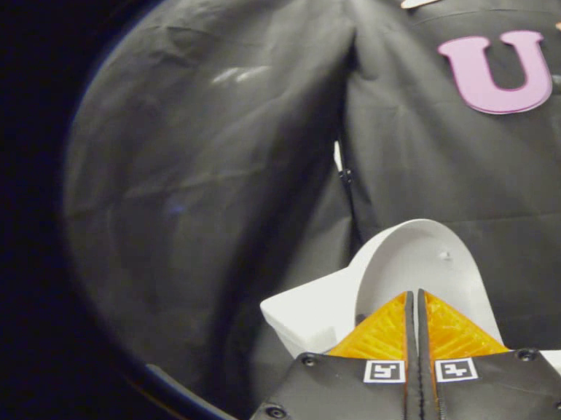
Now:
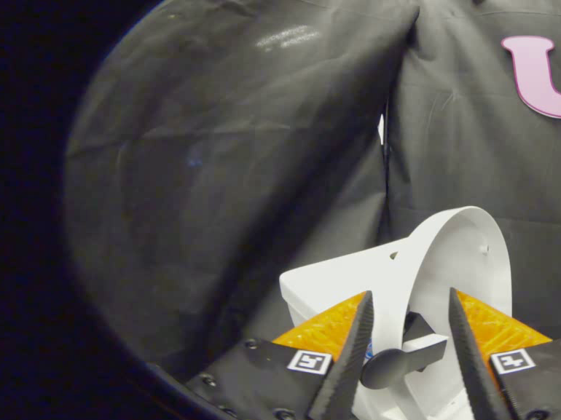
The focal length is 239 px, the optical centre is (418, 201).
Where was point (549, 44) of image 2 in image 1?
[485, 41]
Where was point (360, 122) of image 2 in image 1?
[315, 154]
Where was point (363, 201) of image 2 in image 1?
[332, 227]
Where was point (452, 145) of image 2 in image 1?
[406, 160]
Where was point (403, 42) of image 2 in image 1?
[344, 66]
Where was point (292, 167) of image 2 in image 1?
[258, 206]
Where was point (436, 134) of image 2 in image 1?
[388, 151]
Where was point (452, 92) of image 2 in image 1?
[398, 107]
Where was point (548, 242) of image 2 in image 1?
[519, 236]
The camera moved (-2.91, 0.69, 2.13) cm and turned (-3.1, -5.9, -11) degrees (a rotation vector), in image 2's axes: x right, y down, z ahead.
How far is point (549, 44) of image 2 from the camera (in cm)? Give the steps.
Match in image 1: (485, 41)
Lens distortion: too large to triangulate
Depth ≈ 45.0 cm
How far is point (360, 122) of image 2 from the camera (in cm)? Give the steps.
Match in image 1: (315, 154)
Lens distortion: too large to triangulate
Depth ≈ 53.9 cm
